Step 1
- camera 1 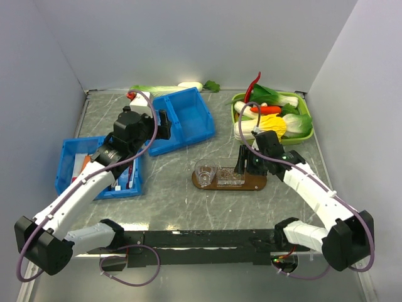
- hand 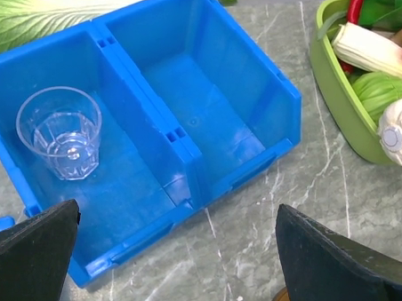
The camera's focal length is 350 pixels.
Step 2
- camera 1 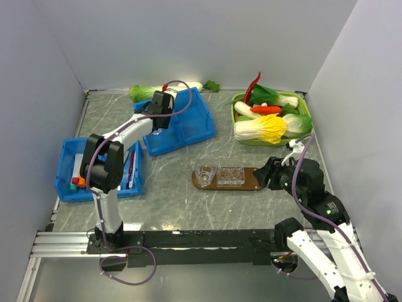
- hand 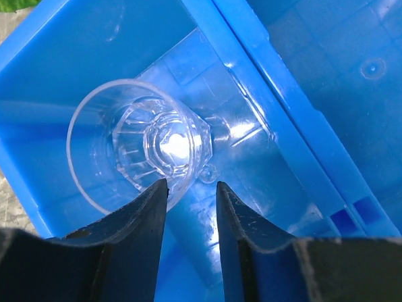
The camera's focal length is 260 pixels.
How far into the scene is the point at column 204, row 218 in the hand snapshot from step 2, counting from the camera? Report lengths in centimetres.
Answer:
~24.1 cm
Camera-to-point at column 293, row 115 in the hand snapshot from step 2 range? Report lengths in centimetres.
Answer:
~11.1 cm
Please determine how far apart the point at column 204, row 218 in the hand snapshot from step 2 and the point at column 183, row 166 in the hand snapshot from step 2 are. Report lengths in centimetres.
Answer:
~5.2 cm
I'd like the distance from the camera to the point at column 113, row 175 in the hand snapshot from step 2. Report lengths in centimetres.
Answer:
~19.5 cm
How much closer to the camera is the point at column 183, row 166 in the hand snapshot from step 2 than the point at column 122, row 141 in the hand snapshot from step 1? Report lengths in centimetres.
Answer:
21.9 cm
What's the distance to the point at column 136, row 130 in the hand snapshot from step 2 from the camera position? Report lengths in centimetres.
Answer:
~21.7 cm
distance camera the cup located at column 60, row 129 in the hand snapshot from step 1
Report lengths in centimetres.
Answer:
~41.1 cm
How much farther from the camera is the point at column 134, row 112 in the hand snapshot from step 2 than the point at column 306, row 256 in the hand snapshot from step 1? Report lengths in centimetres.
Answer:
9.2 cm
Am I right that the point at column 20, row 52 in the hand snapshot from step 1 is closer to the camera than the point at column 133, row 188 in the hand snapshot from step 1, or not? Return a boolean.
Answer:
True
